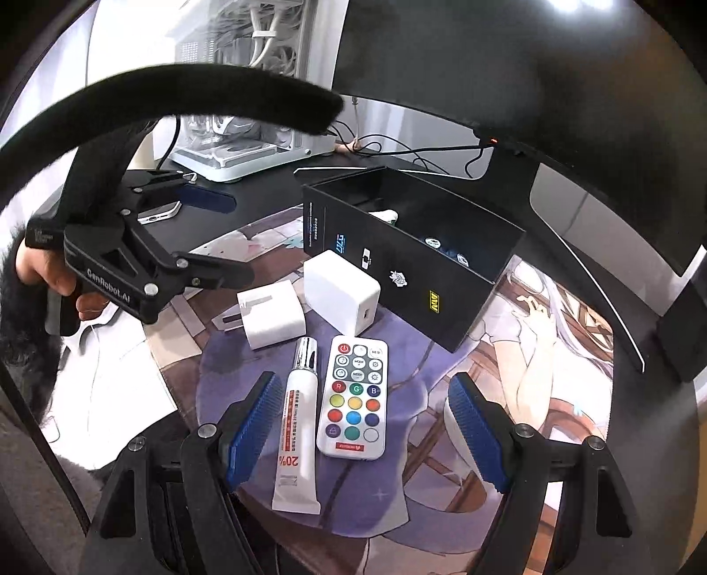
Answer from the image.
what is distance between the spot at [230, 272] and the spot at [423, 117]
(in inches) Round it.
24 in

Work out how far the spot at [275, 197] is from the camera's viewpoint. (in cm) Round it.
36 cm

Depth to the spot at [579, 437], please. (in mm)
156 mm

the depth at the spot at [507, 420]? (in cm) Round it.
8 cm

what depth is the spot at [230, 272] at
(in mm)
144 mm

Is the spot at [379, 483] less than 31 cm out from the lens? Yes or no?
Yes

